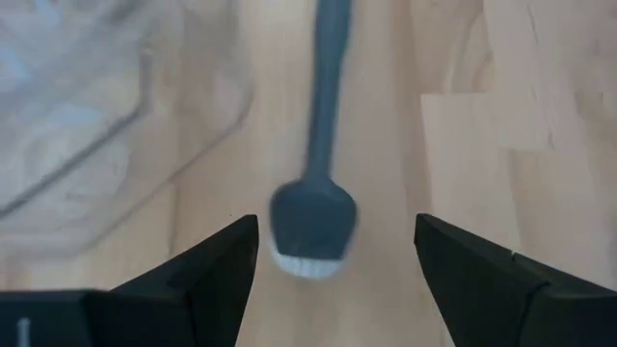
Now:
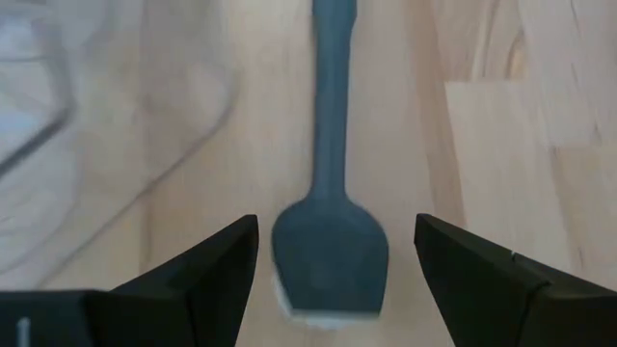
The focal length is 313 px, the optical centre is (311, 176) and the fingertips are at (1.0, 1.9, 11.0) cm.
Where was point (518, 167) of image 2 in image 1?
[479, 164]
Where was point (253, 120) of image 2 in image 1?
[262, 120]
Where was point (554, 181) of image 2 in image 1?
[510, 178]
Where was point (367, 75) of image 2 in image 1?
[357, 87]
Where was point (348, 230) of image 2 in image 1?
[330, 206]
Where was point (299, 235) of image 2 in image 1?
[292, 209]
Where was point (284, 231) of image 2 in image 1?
[281, 204]
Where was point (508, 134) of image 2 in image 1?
[473, 137]
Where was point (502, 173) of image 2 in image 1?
[466, 169]
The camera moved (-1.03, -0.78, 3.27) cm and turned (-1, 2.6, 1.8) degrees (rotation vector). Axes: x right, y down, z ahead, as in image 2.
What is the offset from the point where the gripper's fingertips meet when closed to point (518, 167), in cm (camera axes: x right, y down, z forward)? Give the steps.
Same point in image 1: (479, 164)
Lens distortion: small
Corrected for the turn = (479, 164) rotated by (1, -2.6, -1.8) degrees = (461, 154)
Parallax in x = 461 - 518 = -57 px
Pixels from centre = 461 - 311 = 150 px
Depth = (focal length * move right - pixels from centre * move ahead) / parallax = (313 * (-1.03) - 150 * 3.27) / (-57) = (-322.39 - 490.5) / (-57) = -812.89 / (-57) = 14.3 cm
Right of the camera = (x - centre x) * depth / focal length = (518 - 311) * 14.3 / 313 = 9.5 cm
Down from the camera = (y - centre y) * depth / focal length = (167 - 176) * 14.3 / 313 = -0.4 cm
Offset = (right, down, depth) - fingertips = (9.5, -0.4, 14.3) - (1.0, 1.9, 11.0) = (8.5, -2.3, 3.3) cm
Between the fingers? no
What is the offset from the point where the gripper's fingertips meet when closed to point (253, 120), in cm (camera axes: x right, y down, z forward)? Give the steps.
Same point in image 1: (262, 120)
Lens distortion: small
Corrected for the turn = (262, 120) rotated by (1, -2.6, -1.8) degrees = (245, 116)
Parallax in x = 245 - 253 = -8 px, too small to triangulate
Depth by eye: about 13.9 cm
Right of the camera = (x - centre x) * depth / focal length = (253 - 311) * 13.9 / 313 = -2.6 cm
Down from the camera = (y - centre y) * depth / focal length = (120 - 176) * 13.9 / 313 = -2.5 cm
Offset = (right, down, depth) - fingertips = (-2.6, -2.5, 13.9) - (1.0, 1.9, 11.0) = (-3.6, -4.4, 2.9) cm
Between the fingers? no
